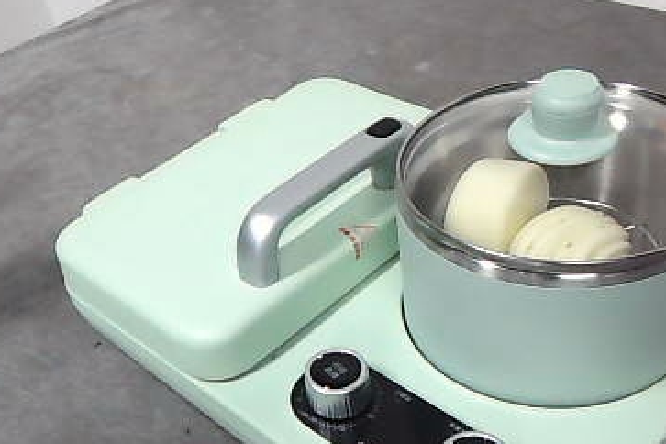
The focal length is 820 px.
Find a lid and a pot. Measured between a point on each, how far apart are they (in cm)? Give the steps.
Lid: at (624, 151), depth ≈ 41.3 cm
Pot: at (531, 331), depth ≈ 37.6 cm
Difference in the image plane ≈ 10.6 cm
Depth difference = 41.3 - 37.6 = 3.7 cm
Distance = √(difference in the image plane² + depth difference²) = √(10.6² + 3.7²) = 11.2 cm
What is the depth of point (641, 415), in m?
0.397
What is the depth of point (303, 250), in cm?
45.9
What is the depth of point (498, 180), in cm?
42.3
